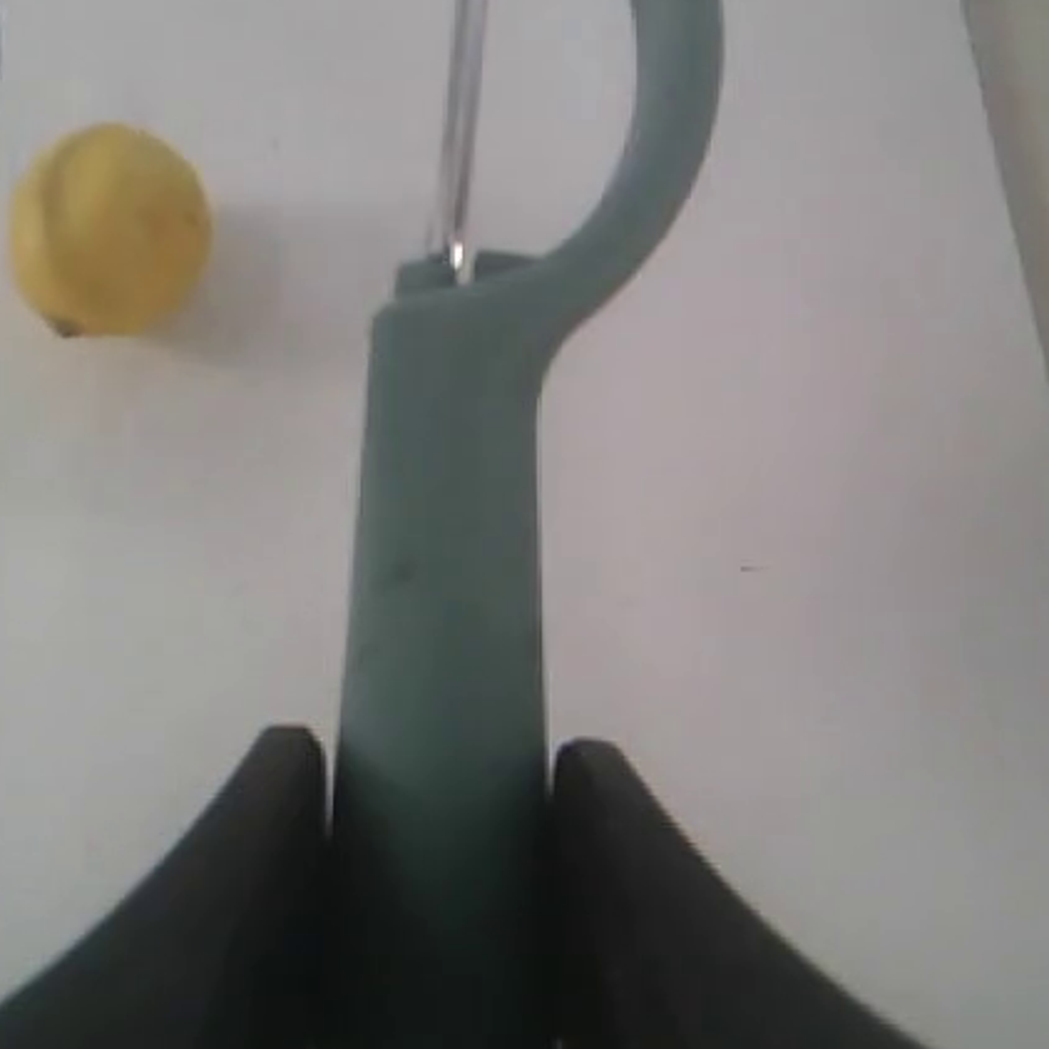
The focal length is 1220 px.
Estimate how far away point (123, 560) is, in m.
0.376
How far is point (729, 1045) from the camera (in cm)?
7.1
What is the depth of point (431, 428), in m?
0.119
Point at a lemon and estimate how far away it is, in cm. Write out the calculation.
Pixel: (108, 207)
Endpoints: (111, 125), (111, 334)
Apparent size = 334 - 125 = 209 px
Actual size: about 6.2 cm
Depth = focal length * actual size / apparent size = 1220 * 6.2 / 209 = 36.2 cm
